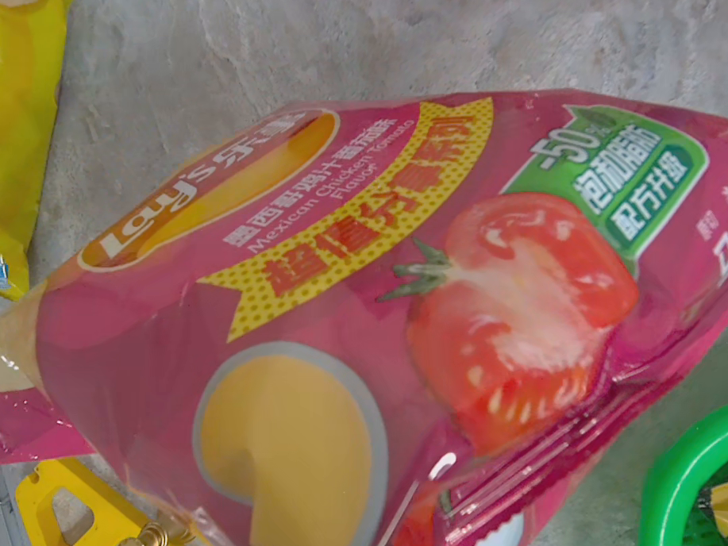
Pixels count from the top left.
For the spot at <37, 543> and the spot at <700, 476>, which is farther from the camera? Between the spot at <37, 543> and the spot at <700, 476>, the object deeper in the scene is the spot at <37, 543>.
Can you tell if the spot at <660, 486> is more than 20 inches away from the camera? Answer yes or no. No.
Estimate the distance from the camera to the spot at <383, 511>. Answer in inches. The distance from the camera to the spot at <383, 511> is 3.0 inches.
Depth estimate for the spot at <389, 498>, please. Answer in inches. From where the picture was taken, the spot at <389, 498> is about 3.0 inches away.
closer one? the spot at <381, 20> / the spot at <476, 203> Between the spot at <381, 20> and the spot at <476, 203>, the one closer to the camera is the spot at <476, 203>.
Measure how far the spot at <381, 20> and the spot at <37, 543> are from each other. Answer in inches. The distance of the spot at <381, 20> from the spot at <37, 543> is about 15.0 inches.
